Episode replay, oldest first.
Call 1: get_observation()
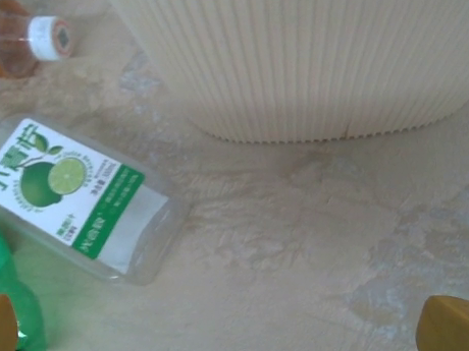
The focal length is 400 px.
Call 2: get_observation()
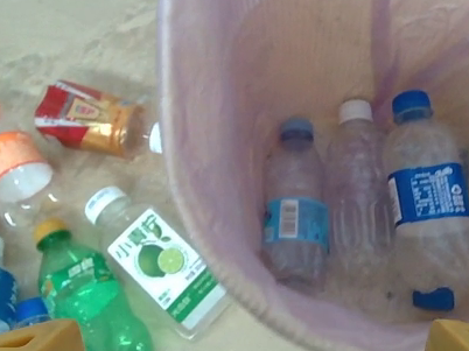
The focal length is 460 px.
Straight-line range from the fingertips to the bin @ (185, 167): 6.9cm.
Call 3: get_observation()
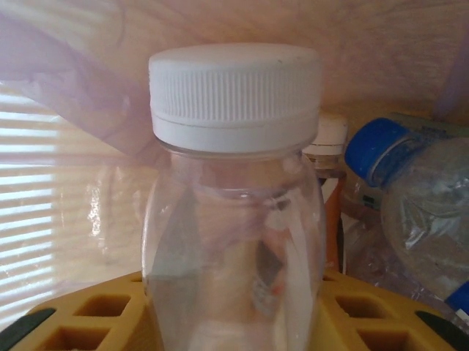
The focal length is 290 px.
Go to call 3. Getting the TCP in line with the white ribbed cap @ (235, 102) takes 0.0cm to the right and 6.0cm up.
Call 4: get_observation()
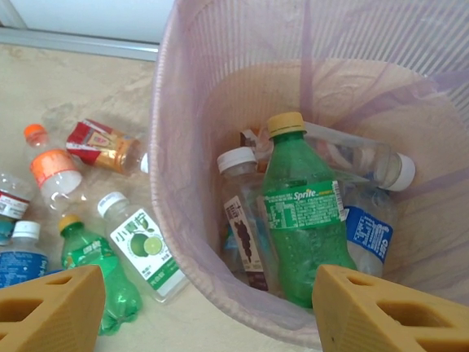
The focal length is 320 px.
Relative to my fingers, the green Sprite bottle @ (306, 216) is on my right.
